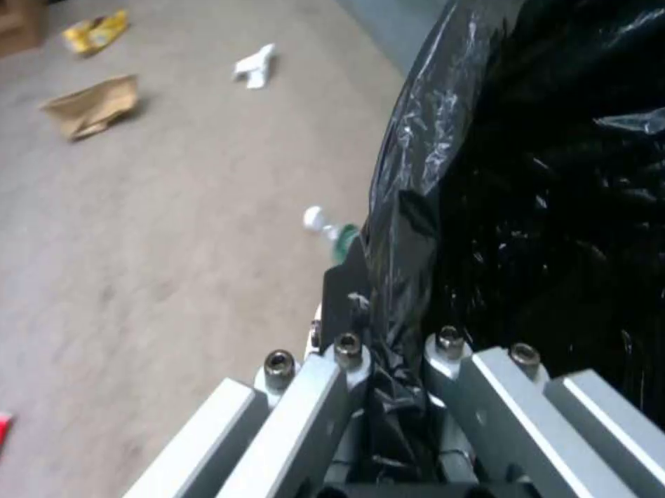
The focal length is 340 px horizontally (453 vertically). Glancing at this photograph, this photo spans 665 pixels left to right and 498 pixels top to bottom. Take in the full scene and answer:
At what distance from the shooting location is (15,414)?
19.54 inches

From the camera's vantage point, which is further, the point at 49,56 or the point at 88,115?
the point at 49,56

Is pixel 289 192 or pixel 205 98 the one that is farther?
pixel 205 98

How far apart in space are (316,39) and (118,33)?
683mm

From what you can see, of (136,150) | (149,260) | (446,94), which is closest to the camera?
(446,94)

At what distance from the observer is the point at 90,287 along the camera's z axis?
607 mm

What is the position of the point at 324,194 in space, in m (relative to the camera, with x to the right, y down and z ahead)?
(-0.016, -0.079, 0.675)

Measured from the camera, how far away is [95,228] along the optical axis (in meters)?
0.688

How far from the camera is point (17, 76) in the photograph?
1.040 meters

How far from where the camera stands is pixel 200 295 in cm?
57.5

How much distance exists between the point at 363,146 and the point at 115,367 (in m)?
0.541

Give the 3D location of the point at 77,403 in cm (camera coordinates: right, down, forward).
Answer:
(-37.0, 16.8, 49.3)

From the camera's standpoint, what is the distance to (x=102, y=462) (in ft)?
1.463

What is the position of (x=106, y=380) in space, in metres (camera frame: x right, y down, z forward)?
(-0.337, 0.148, 0.507)

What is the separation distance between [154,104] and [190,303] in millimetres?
544

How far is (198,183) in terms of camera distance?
0.724 m

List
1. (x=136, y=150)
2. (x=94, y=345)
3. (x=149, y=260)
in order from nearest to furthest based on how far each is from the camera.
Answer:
(x=94, y=345), (x=149, y=260), (x=136, y=150)

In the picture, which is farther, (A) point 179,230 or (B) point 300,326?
(A) point 179,230

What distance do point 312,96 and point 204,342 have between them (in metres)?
0.531

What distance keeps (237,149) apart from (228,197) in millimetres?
122

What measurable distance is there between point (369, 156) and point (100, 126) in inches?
26.69

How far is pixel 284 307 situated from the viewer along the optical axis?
0.548 metres

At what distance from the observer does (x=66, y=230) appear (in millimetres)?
692
